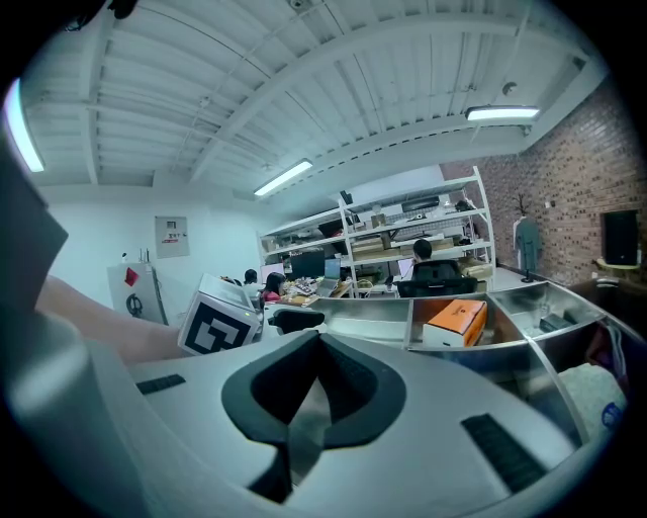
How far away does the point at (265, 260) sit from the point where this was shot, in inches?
Approx. 123.5 in.
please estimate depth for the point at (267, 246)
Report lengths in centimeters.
Approx. 323.1 cm.
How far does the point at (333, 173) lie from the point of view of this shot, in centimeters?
Approx. 273.4 cm.
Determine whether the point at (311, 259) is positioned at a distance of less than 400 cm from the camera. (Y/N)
Y.
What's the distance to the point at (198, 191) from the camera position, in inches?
Approx. 75.7 in.
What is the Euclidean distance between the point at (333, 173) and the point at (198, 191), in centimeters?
Approx. 239.4 cm.
